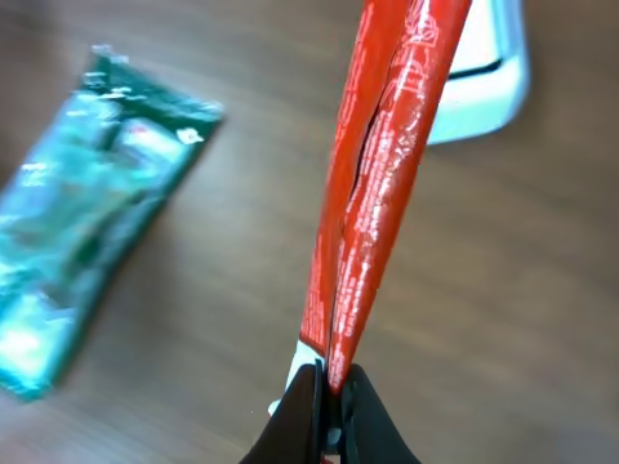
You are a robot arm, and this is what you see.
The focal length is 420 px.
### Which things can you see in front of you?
I can see a shiny red wrapper-like item, a green and teal package, part of a white object with rounded corners, a brown surface and black gripper fingers.

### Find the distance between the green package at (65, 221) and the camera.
35.1 cm

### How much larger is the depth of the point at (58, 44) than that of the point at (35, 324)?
6.5 cm

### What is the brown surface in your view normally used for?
It looks like a tabletop, which is normally used for setting things on.

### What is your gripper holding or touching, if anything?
The gripper is holding a long, shiny red item by its lower end.

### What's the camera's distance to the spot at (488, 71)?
29.5 cm

